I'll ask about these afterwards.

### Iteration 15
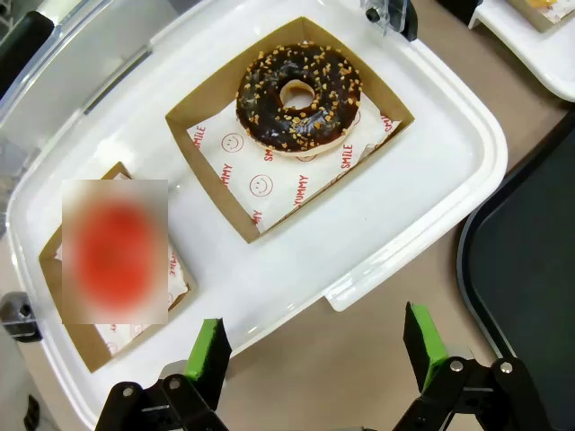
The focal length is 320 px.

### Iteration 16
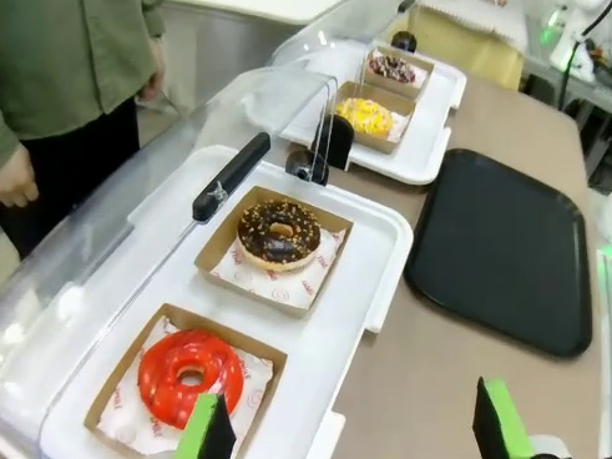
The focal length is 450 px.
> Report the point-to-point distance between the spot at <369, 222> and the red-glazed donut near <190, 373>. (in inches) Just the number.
11.6
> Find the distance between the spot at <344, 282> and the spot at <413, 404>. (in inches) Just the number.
6.2
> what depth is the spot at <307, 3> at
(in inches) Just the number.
47.2
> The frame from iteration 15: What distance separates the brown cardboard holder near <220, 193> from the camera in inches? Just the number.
9.4
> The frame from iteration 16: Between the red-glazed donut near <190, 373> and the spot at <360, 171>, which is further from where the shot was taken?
spot at <360, 171>
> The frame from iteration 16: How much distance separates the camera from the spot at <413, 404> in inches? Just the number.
16.1
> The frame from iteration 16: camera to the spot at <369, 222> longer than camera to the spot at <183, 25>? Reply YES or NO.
NO
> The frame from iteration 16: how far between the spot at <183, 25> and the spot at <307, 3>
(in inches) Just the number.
24.2
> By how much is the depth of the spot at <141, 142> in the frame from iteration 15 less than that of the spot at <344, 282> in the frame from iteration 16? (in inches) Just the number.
8.7
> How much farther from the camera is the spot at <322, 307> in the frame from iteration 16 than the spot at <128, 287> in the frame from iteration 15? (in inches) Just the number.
9.3
